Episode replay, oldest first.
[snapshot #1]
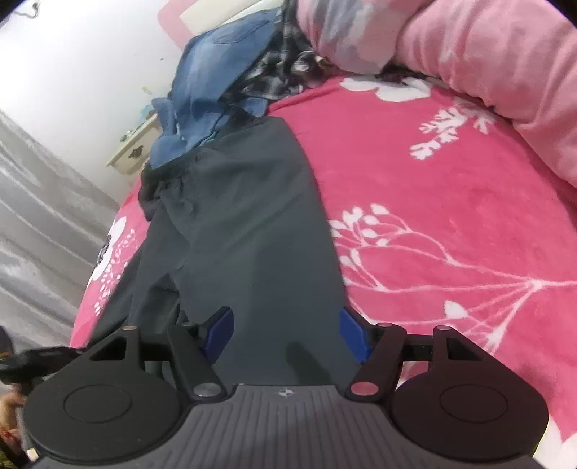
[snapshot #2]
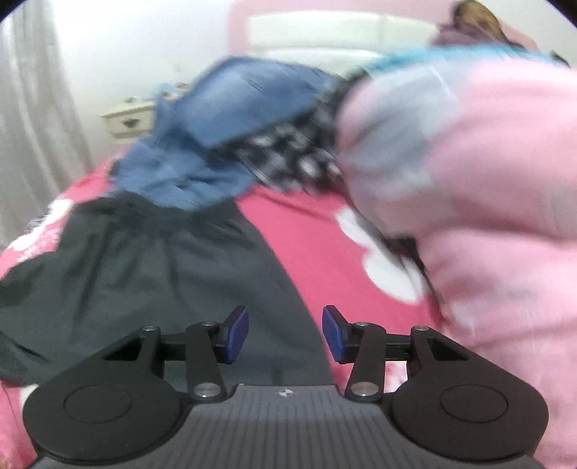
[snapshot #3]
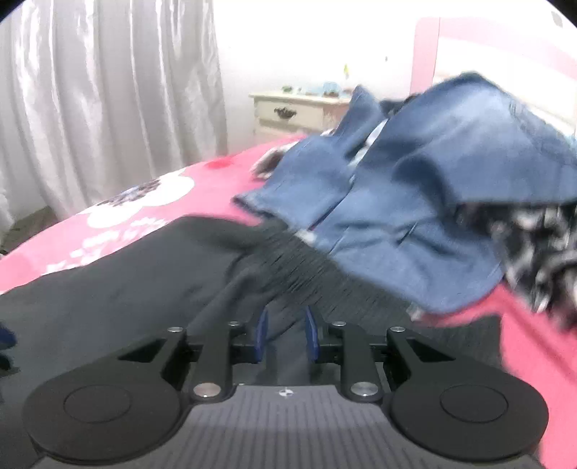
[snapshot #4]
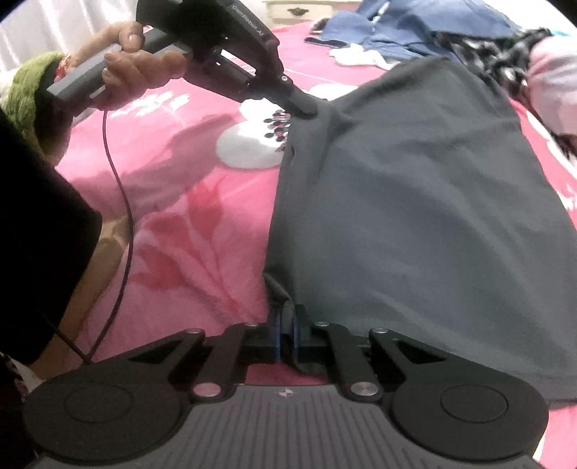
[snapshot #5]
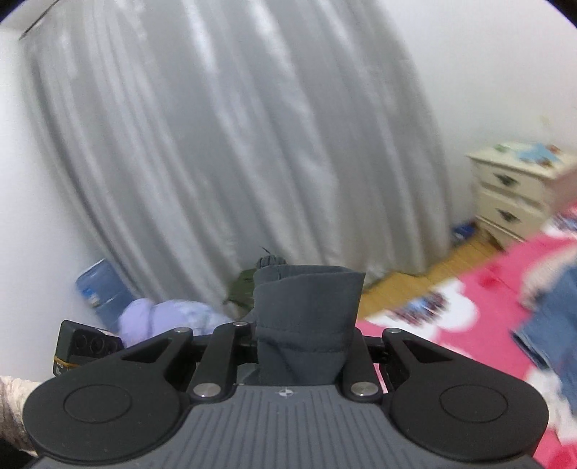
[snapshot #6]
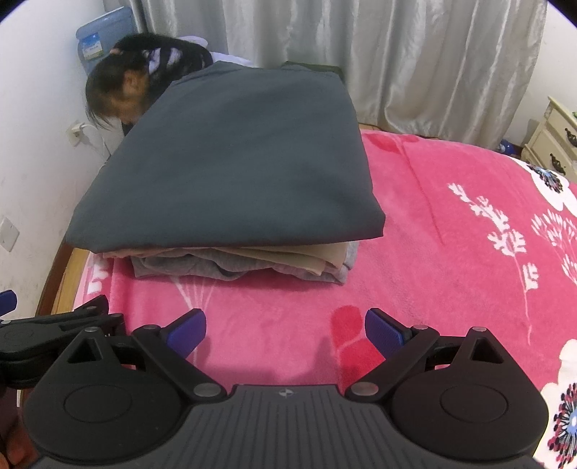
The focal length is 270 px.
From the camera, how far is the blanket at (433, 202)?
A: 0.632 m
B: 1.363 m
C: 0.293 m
C
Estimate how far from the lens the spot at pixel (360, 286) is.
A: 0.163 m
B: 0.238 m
B
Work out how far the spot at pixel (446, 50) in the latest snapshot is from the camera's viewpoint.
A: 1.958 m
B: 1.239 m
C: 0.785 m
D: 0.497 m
C
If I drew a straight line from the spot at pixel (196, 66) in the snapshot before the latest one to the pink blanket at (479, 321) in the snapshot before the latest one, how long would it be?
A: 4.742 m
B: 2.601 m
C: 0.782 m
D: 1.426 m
D
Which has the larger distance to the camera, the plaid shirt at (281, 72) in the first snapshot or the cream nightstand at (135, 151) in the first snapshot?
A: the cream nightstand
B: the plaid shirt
A
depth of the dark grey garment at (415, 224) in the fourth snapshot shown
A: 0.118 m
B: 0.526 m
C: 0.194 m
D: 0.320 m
C
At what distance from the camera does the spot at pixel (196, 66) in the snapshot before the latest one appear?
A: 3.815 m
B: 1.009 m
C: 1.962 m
B
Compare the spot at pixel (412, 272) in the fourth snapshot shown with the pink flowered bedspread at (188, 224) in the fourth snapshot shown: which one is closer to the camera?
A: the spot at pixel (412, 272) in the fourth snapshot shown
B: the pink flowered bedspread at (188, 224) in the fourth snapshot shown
A
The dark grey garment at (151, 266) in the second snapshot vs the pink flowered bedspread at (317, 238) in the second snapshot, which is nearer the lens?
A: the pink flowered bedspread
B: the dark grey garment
B
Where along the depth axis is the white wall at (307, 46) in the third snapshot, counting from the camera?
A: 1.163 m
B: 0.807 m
A
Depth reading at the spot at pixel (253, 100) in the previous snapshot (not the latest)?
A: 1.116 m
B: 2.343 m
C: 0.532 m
A
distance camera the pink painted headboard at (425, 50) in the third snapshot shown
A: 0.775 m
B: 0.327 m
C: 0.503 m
A
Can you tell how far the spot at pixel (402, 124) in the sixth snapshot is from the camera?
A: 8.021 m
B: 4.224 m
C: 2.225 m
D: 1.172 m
D
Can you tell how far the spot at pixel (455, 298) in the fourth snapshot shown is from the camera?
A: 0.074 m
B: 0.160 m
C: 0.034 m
B
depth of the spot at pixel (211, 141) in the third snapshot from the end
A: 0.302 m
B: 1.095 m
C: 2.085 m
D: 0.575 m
A
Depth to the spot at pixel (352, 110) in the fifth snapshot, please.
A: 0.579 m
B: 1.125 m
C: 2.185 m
B
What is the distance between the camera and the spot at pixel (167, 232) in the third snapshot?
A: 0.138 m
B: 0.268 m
B
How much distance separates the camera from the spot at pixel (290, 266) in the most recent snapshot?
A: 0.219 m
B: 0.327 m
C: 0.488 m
A
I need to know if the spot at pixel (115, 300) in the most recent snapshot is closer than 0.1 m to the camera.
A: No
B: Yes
A
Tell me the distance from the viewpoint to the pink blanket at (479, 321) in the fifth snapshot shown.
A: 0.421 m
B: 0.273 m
A
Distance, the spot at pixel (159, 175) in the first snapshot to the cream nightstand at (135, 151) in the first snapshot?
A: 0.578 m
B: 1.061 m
B
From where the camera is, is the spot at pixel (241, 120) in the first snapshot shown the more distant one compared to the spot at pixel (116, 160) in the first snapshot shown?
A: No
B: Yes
A
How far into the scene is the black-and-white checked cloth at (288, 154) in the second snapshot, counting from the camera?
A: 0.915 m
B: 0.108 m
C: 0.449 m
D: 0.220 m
C
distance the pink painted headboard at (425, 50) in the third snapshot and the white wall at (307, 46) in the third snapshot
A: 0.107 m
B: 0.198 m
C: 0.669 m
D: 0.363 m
C
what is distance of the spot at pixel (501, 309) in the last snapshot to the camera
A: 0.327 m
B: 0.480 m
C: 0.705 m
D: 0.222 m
D
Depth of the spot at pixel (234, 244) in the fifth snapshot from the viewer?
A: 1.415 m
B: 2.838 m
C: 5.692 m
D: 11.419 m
A
